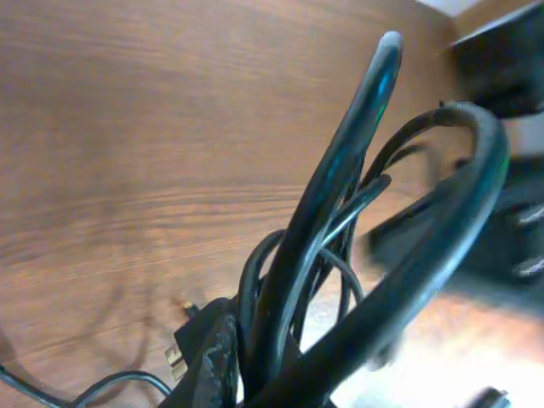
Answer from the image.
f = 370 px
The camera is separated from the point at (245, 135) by forty-one centimetres.
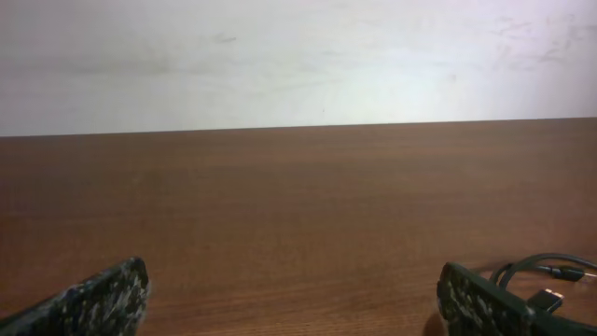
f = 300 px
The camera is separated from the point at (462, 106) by sixty-five centimetres.
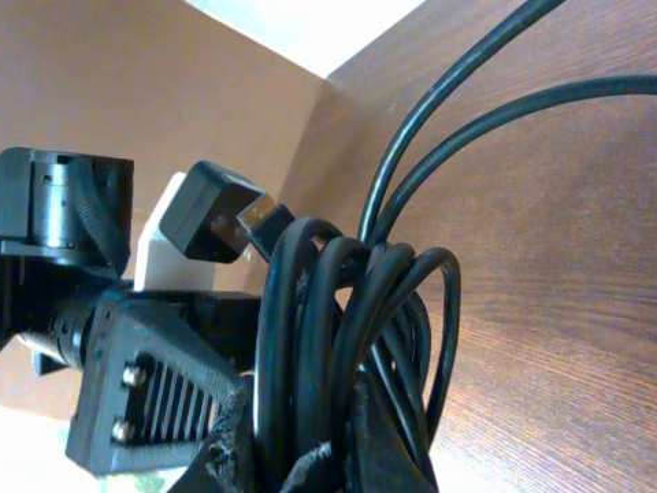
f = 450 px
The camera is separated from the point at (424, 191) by forty-six centimetres.
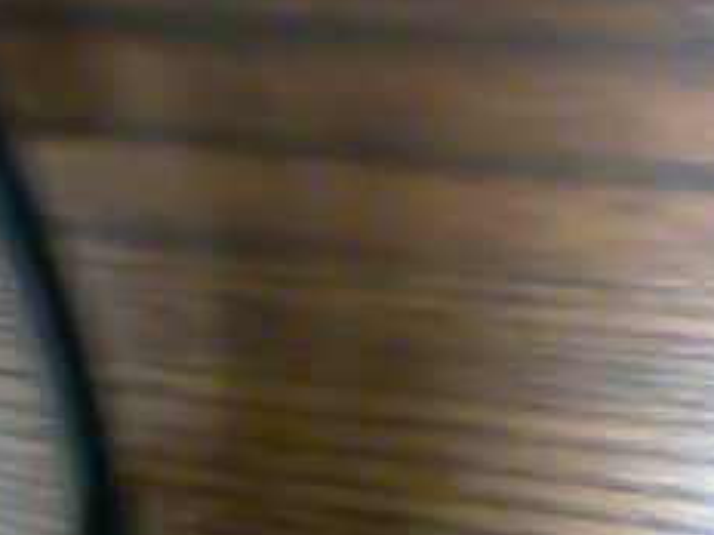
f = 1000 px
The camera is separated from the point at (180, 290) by nine centimetres.
